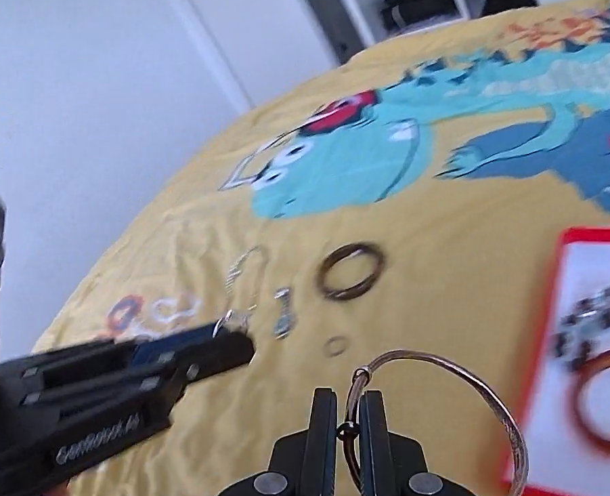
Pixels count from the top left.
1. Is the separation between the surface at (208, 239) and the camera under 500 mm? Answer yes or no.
no
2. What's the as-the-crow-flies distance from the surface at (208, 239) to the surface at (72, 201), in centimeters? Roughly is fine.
roughly 129 cm
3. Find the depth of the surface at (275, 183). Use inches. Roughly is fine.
roughly 29 in
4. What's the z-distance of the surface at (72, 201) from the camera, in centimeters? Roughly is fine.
roughly 162 cm
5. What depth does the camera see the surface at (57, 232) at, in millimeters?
roughly 1553 mm
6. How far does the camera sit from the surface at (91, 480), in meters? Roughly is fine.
roughly 0.38 m
